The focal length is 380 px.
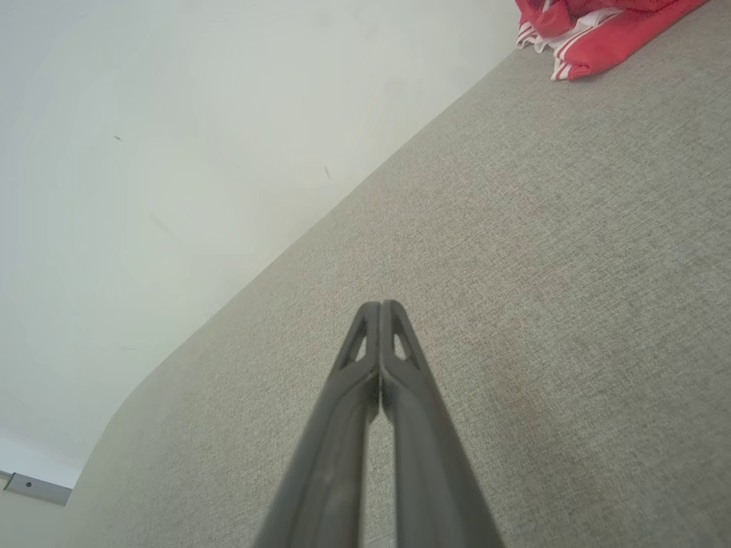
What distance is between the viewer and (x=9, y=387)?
0.876m

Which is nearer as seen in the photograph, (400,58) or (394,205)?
(394,205)

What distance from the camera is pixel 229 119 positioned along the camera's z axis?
1.984ft

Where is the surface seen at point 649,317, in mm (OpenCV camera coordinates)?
(110, 16, 133)

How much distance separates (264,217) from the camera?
0.688 meters

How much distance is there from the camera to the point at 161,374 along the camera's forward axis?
50.7cm

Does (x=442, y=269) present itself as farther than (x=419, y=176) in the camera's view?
No

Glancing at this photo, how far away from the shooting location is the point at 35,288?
0.747m

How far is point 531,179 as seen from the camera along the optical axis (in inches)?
8.83

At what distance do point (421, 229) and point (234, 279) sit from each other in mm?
563

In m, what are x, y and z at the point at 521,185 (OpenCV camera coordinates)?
(0.096, -0.055, 0.228)

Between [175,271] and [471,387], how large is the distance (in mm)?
706

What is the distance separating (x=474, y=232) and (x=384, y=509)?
6.38 inches

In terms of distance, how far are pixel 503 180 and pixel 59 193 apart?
72.9 cm

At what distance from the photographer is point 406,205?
0.318 meters

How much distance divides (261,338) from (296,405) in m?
0.115

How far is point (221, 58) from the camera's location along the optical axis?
1.842 feet

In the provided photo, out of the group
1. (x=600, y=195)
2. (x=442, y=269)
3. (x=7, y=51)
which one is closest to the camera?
(x=600, y=195)

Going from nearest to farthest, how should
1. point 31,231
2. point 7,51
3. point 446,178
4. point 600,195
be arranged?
point 600,195 < point 446,178 < point 7,51 < point 31,231

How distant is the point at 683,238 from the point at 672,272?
1.7cm

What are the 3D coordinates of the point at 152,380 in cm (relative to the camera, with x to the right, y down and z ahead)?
(-28.9, 14.6, 51.4)

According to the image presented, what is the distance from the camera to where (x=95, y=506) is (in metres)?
0.379

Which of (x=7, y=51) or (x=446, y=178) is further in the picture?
(x=7, y=51)
